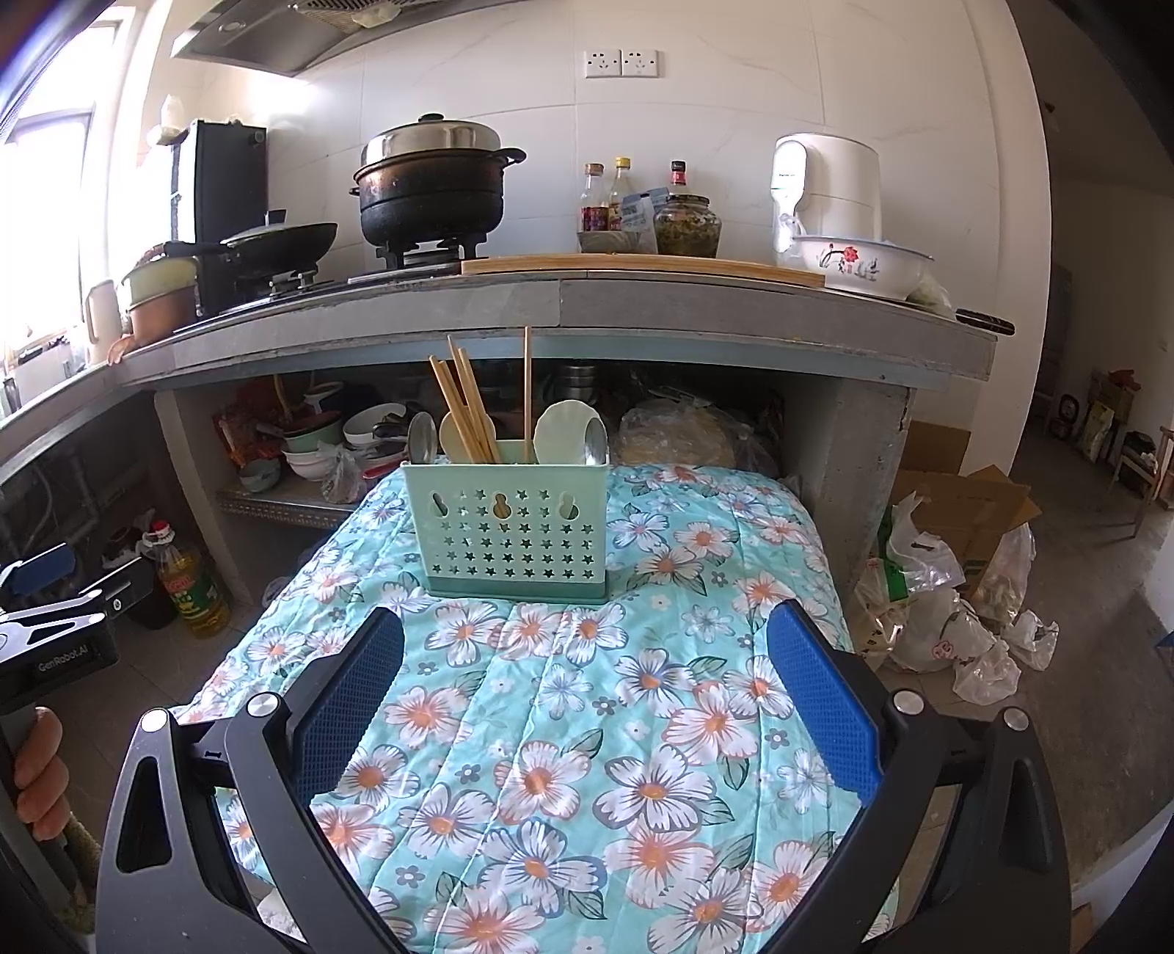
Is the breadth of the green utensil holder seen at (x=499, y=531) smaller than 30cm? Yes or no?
yes
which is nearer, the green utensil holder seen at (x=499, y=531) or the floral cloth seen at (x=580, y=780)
the floral cloth
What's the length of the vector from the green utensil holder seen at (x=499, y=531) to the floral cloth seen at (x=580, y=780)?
225mm
